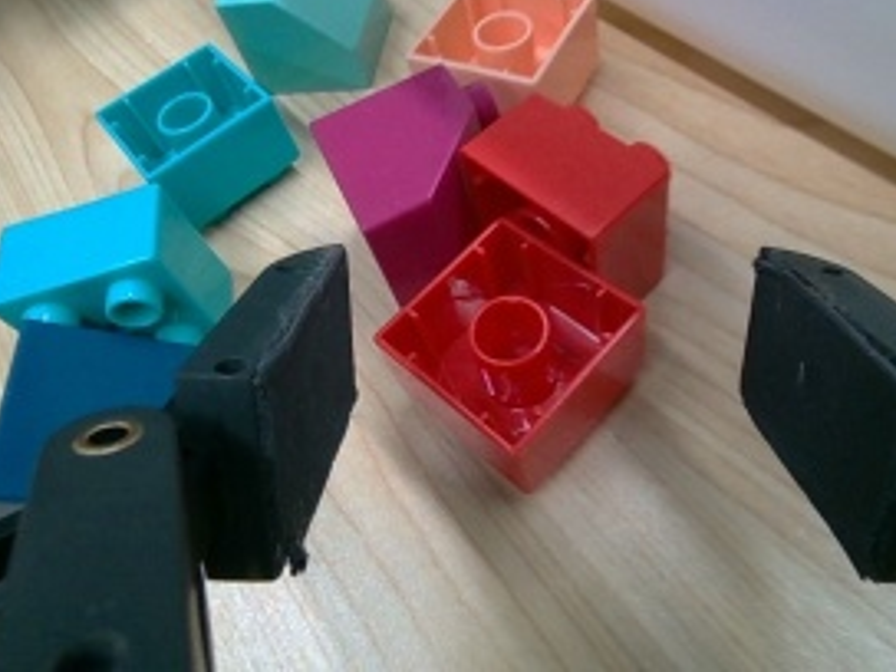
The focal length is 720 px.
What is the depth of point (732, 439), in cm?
12.0
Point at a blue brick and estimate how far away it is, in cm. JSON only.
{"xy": [196, 126], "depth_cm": 15.7}
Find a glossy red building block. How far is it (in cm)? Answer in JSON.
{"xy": [515, 340], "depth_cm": 12.1}
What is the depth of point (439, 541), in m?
0.119
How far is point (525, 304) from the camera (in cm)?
11.6
